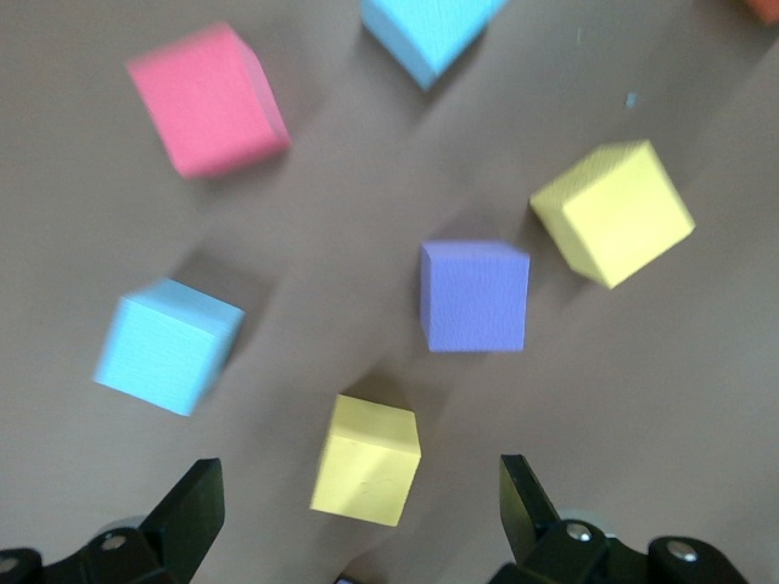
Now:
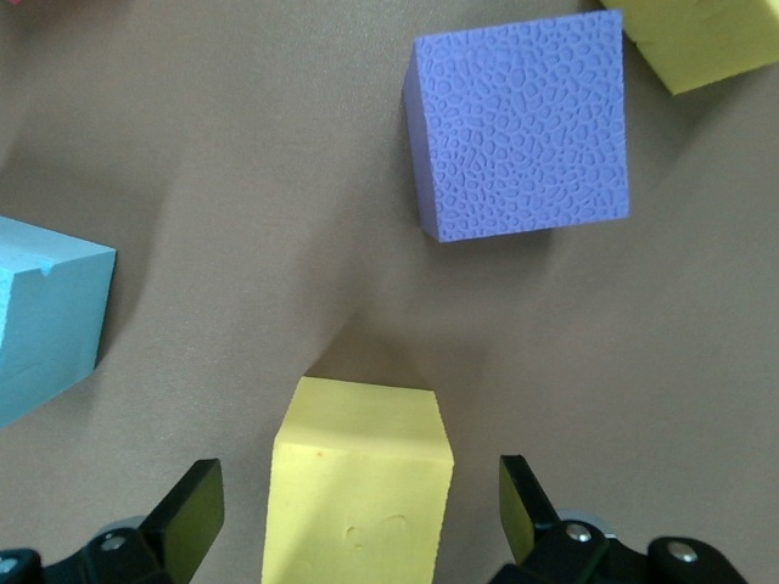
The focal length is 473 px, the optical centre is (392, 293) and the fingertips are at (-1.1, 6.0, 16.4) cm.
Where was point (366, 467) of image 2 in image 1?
[375, 453]
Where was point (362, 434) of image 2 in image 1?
[374, 435]
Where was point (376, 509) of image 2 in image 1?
[377, 474]
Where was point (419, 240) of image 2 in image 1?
[416, 328]
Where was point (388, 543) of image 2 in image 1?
[381, 492]
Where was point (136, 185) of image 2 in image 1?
[261, 277]
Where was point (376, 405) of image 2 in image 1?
[382, 418]
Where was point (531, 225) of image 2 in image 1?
[474, 348]
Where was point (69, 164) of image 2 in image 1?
[225, 261]
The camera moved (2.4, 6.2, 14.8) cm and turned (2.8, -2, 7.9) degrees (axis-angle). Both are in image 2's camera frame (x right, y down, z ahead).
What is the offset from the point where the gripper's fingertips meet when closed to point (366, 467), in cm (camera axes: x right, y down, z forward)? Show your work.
Match in image 1: (375, 453)
Lens distortion: small
Without the rotation = (375, 453) rotated by (-2.8, 2, -7.9) degrees = (415, 479)
Shift in x = 415 - 366 = 49 px
Pixels from centre = 415 - 392 = 23 px
Depth = (focal length × move right - pixels from centre × move ahead) / shift = (473 × 2.4 - 23 × 14.8) / 49 = (1135.2 - 340.4) / 49 = 794.8 / 49 = 16.2 cm
Right of the camera = (x - centre x) × depth / focal length = (366 - 392) × 16.2 / 473 = -0.9 cm
Down from the camera = (y - centre y) × depth / focal length = (467 - 293) × 16.2 / 473 = 6.0 cm
From the fingertips = (right, down, depth) - fingertips = (-0.9, 6.0, 16.2) - (-1.1, 6.0, 16.4) = (0.2, 0.0, -0.2) cm
Is that point where the fingertips would close? yes
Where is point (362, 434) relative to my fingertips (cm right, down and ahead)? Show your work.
Match in image 1: (374, 435)
Lens distortion: small
Without the rotation = (374, 435) rotated by (-2.8, 2, -7.9) degrees = (412, 461)
Shift in x = 412 - 362 = 50 px
Pixels from centre = 412 - 392 = 20 px
Depth = (focal length × move right - pixels from centre × move ahead) / shift = (473 × 2.4 - 20 × 14.8) / 50 = (1135.2 - 296) / 50 = 839.2 / 50 = 16.8 cm
Right of the camera = (x - centre x) × depth / focal length = (362 - 392) × 16.8 / 473 = -1.1 cm
Down from the camera = (y - centre y) × depth / focal length = (434 - 293) × 16.8 / 473 = 5.0 cm
From the fingertips = (right, down, depth) - fingertips = (-1.1, 5.0, 16.8) - (-1.1, 6.0, 16.4) = (0.0, -1.0, 0.4) cm
Is that point where the fingertips would close? maybe
